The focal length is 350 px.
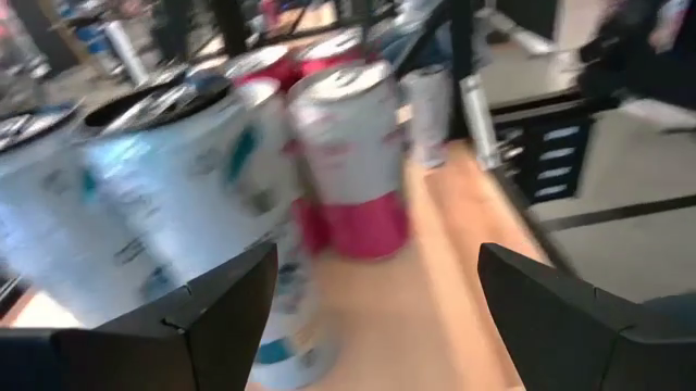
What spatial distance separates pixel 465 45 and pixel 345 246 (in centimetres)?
43.7

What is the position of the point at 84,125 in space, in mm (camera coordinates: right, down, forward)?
(-92, -25, 121)

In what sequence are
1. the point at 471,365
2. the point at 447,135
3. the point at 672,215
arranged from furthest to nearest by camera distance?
1. the point at 672,215
2. the point at 447,135
3. the point at 471,365

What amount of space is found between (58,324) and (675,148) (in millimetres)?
2532

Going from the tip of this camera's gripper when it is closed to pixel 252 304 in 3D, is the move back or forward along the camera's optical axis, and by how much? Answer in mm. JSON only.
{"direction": "back", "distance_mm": 24}

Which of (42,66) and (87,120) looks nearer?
(87,120)

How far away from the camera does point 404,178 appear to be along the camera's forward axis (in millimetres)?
224

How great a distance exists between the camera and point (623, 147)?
1.910 metres

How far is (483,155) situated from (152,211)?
531 millimetres

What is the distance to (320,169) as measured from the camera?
20.8 centimetres

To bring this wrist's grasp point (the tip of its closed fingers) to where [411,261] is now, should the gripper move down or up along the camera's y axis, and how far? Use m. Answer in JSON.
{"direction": "down", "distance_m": 0.025}

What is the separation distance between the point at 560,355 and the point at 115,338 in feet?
0.261

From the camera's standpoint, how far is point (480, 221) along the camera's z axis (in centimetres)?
46.6

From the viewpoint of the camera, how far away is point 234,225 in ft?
0.416

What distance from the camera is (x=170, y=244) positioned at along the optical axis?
129 millimetres

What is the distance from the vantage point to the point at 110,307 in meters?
0.146

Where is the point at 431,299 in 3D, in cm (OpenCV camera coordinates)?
(5.0, 6.3, 21.8)

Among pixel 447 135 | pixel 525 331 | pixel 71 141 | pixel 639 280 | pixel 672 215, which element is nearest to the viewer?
pixel 525 331

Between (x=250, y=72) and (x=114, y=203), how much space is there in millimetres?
151

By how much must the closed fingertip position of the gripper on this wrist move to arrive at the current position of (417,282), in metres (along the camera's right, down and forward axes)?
(0.033, 0.036, 0.120)

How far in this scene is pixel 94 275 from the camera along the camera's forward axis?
0.137 meters

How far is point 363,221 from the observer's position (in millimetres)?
226

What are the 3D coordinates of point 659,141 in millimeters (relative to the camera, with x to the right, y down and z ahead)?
(1685, -307, 1896)

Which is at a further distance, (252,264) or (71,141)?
(71,141)

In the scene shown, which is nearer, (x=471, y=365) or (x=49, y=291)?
(x=49, y=291)

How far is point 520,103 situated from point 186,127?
68.9cm

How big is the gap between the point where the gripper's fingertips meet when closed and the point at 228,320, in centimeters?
5.1
